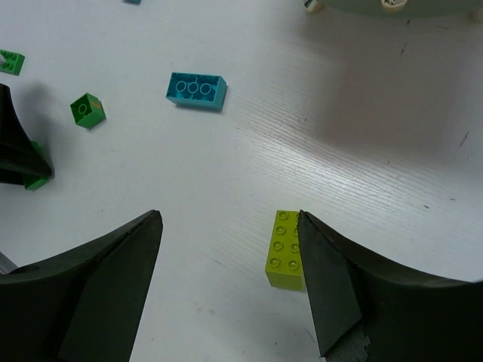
<question>An arrow drawn on the photo from the small lime brick at (284, 271) to the cyan lego at (200, 90) points which way horizontally, left or right?
A) left B) right</question>
<answer>A</answer>
<question>If image x increased to the left instead, would the x of the cyan lego at (200, 90) minus the x of the small lime brick at (284, 271) be positive or negative?
A) positive B) negative</question>
<answer>A</answer>
<question>Sorting by position in the frame with the lowest in the image listed first, which of the cyan lego at (200, 90) or the small lime brick at (284, 271) comes first?
A) the small lime brick B) the cyan lego</question>
<answer>A</answer>
